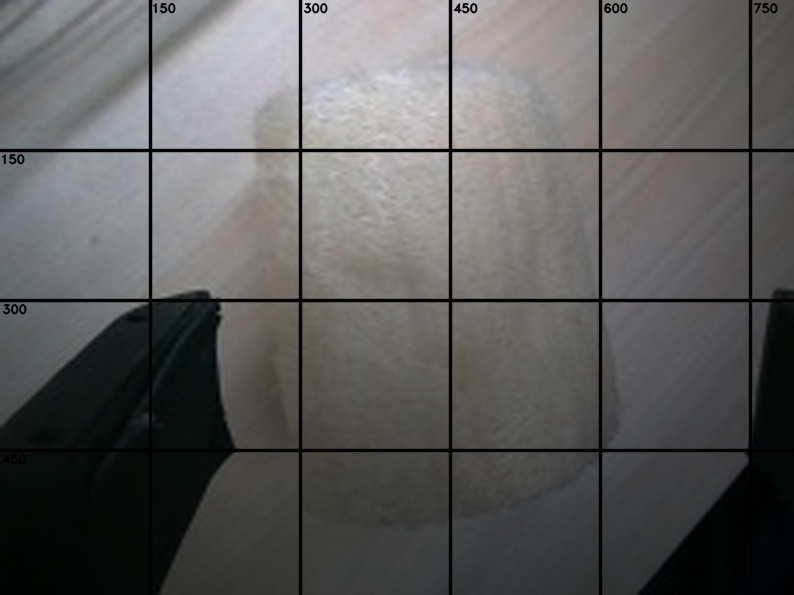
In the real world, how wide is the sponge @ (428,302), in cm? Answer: approx. 6.2 centimetres
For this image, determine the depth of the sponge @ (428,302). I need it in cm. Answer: approx. 12.6 centimetres
